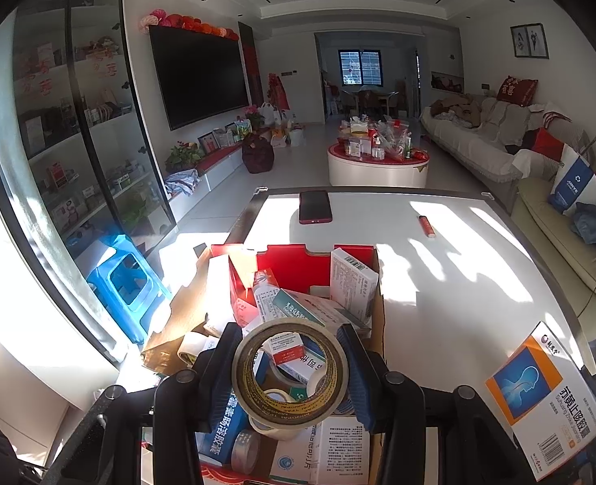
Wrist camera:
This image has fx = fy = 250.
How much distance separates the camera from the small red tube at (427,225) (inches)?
That's 19.7in.
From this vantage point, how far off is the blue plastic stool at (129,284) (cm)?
That's 116.0cm.
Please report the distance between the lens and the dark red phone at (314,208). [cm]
The dark red phone at (314,208) sits about 60.3cm away.
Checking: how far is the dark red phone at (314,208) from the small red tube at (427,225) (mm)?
Roughly 270mm.
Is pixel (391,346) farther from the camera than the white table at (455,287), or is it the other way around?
The white table at (455,287).
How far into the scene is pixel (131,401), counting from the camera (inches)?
It's 2.2in away.
